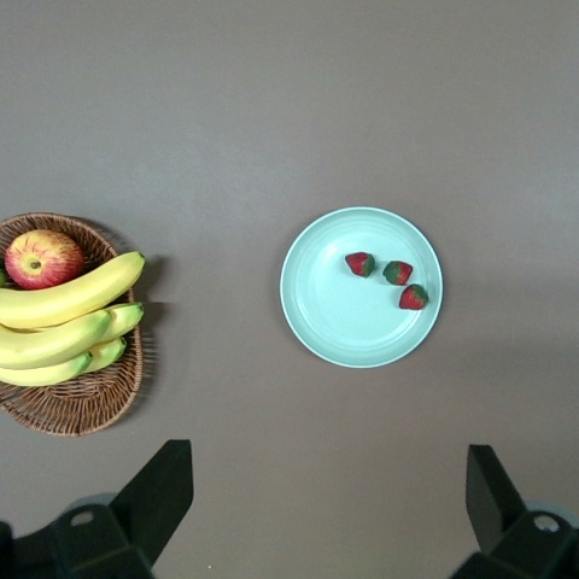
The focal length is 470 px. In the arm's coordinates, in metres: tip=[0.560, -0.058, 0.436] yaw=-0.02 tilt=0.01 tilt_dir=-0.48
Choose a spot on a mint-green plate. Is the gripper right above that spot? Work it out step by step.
Mint-green plate: pixel (349, 319)
Where the gripper would land: (347, 311)
Offset right in the picture ≈ 0.001 m
Offset up in the picture ≈ -0.009 m
Picture right, in the arm's axes = (cos(yaw), sin(yaw)) = (cos(-0.02), sin(-0.02)) = (1.000, -0.020)
Picture up, in the arm's axes = (-sin(yaw), cos(yaw)) = (0.020, 1.000)
Move = offset right × picture right + offset up × picture up = 0.001 × (1.000, -0.020) + (-0.009) × (0.020, 1.000) = (0.001, -0.009) m
Goal = tip + move = (0.560, -0.058) + (0.001, -0.009) = (0.561, -0.067) m
Length of the move = √(0.001² + (-0.009)²) = 0.009 m
Lined up (within 0.02 m)? 0.009 < 0.02, so yes
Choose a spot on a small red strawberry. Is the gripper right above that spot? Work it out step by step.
Small red strawberry: pixel (360, 262)
Where the gripper would land: (347, 311)
Offset right in the picture ≈ 0.017 m
Offset up in the picture ≈ 0.063 m
Picture right, in the arm's axes = (cos(yaw), sin(yaw)) = (cos(-0.02), sin(-0.02)) = (1.000, -0.020)
Picture up, in the arm's axes = (-sin(yaw), cos(yaw)) = (0.020, 1.000)
Move = offset right × picture right + offset up × picture up = 0.017 × (1.000, -0.020) + 0.063 × (0.020, 1.000) = (0.018, 0.063) m
Goal = tip + move = (0.560, -0.058) + (0.018, 0.063) = (0.578, 0.005) m
Length of the move = √(0.018² + 0.063²) = 0.066 m
Lined up (within 0.02 m)? 0.066 ≥ 0.02, so no
